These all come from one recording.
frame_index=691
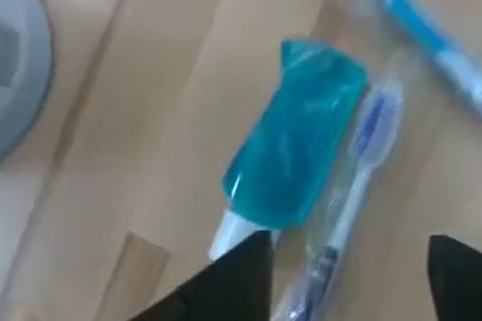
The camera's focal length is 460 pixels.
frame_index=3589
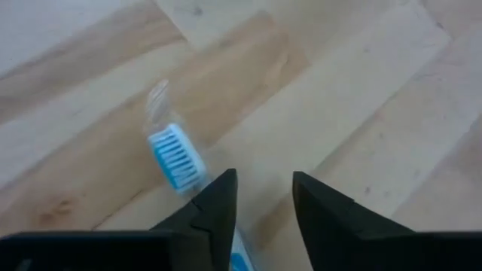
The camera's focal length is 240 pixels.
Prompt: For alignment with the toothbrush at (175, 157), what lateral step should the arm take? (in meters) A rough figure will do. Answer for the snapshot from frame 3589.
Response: Best guess: 0.04 meters to the left.

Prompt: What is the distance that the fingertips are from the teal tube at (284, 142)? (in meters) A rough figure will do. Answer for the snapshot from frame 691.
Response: About 0.07 meters from the teal tube at (284, 142).

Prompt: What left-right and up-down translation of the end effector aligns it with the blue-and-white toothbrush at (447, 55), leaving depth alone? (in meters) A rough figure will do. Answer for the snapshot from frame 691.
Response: Jog 0.04 meters to the right and 0.04 meters up.

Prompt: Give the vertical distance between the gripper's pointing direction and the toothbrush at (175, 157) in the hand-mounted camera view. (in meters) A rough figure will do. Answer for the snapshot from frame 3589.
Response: Around 0.01 meters up, I think.

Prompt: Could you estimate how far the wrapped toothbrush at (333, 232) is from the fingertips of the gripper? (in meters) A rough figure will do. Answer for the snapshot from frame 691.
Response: Around 0.07 meters, I'd say.

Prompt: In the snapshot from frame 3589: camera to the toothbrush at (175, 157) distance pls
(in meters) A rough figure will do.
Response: 0.11 meters, roughly.

